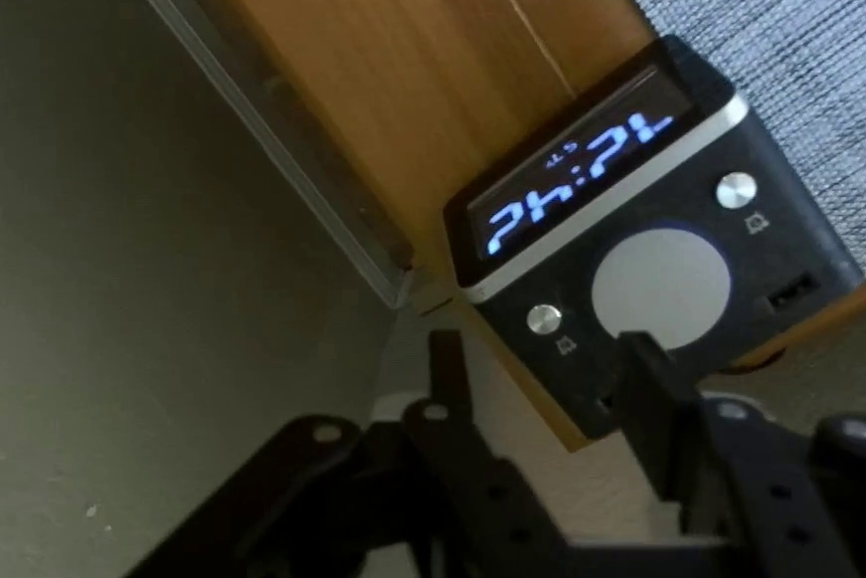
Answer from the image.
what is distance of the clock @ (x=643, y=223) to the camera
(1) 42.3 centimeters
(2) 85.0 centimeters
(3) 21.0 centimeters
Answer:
3
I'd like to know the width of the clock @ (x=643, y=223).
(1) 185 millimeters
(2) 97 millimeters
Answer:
2
